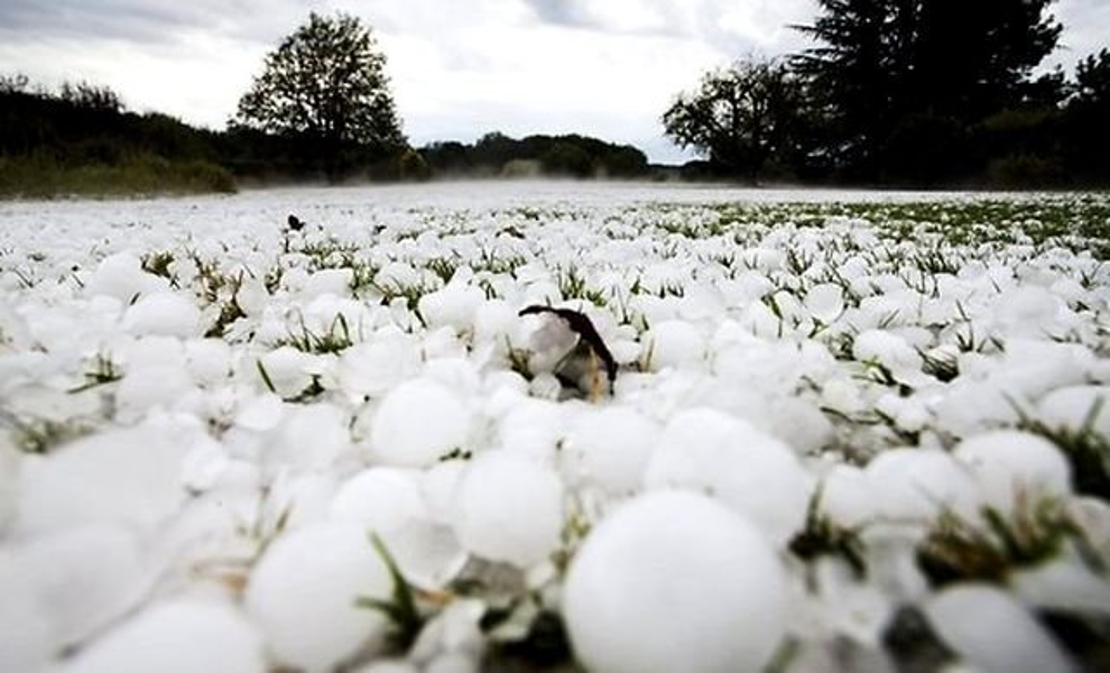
**Straight-line distance, the spot at pixel 942,472 to the dark leaf on hail at 581,332? Tell me briefly.**
Around 13.7cm, point to point.

**I'd like the distance from the camera to the dark leaf on hail at 581,332. Tell me briefly.**
About 33.6cm from the camera.

**What's the distance to the spot at pixel 731,469 from the camera position? Tell me briefly.**
Approximately 30.0cm.

**Is the camera more than 60cm away from the spot at pixel 13,418? Reply YES or NO.**
NO

**How far off is the spot at pixel 942,472 from whoever took this picture? Tell me briefly.**
30.1cm or so.

**What's the length of the vector from the spot at pixel 297,512 to the spot at pixel 13,418? Tell me briefly.**
Somewhere around 11.1cm.

**From this vantage point, how far off is the spot at pixel 297,512? Tell me briefly.**
Approximately 30.4cm.

